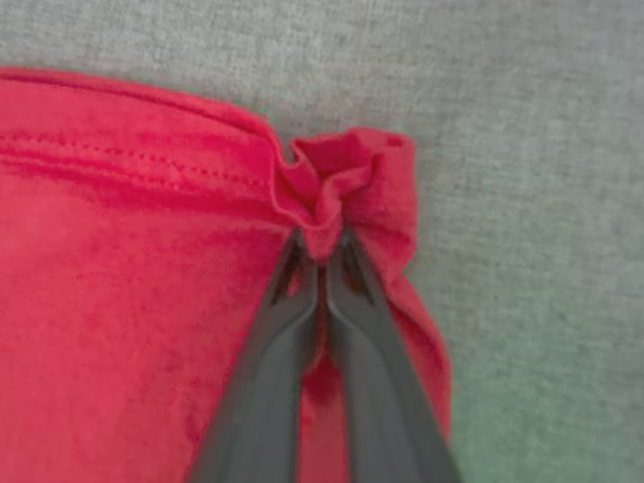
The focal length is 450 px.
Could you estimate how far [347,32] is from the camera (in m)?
0.117

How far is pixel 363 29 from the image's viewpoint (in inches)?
4.61

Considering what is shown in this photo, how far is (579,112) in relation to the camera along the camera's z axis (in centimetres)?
12.0

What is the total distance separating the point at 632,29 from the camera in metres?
0.118
